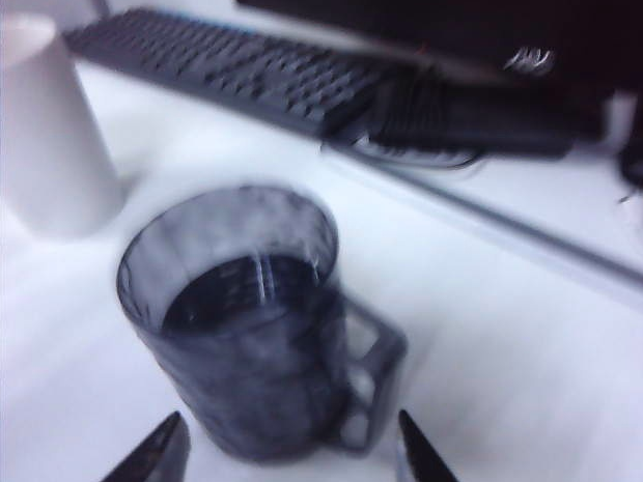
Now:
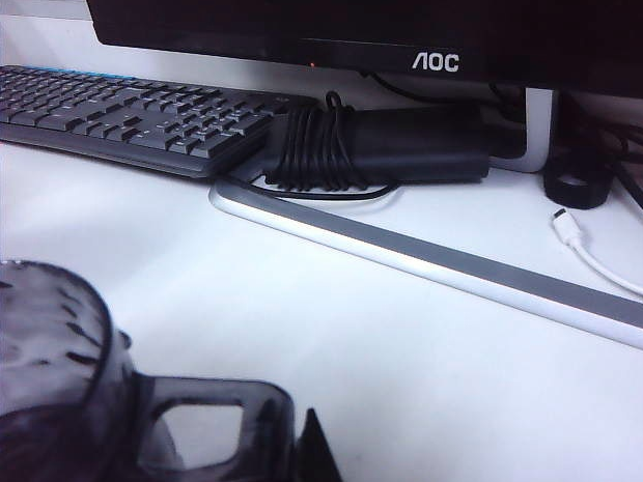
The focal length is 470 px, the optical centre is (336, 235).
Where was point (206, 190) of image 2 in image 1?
[318, 144]
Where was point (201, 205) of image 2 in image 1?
[314, 158]
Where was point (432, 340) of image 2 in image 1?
[496, 293]
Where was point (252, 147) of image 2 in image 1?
[359, 110]
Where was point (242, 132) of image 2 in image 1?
[351, 97]
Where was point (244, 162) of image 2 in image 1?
[351, 122]
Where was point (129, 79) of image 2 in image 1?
[250, 33]
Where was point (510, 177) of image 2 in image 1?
[588, 158]
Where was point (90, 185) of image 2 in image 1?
[224, 133]
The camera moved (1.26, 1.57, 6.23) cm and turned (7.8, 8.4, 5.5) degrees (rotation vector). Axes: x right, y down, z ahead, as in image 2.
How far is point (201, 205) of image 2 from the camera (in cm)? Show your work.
Same point in image 1: (314, 158)
Lens distortion: small
Corrected for the turn = (314, 158) rotated by (-7.8, -8.4, -5.5) degrees = (240, 228)
Parallax in x = 240 - 201 = 39 px
Pixels from centre = 240 - 336 = -96 px
Depth = (focal length · move right - pixels from centre · move ahead) / parallax = (470 · 1.26 - (-96) · 6.23) / 39 = (592.2 - (-598.08)) / 39 = 1190.28 / 39 = 30.5 cm
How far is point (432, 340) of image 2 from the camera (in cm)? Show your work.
Same point in image 1: (496, 293)
Lens distortion: small
Corrected for the turn = (496, 293) rotated by (-7.8, -8.4, -5.5) degrees = (433, 344)
Parallax in y = 344 - 340 = 4 px, too small to triangulate
Depth ≈ 20.6 cm
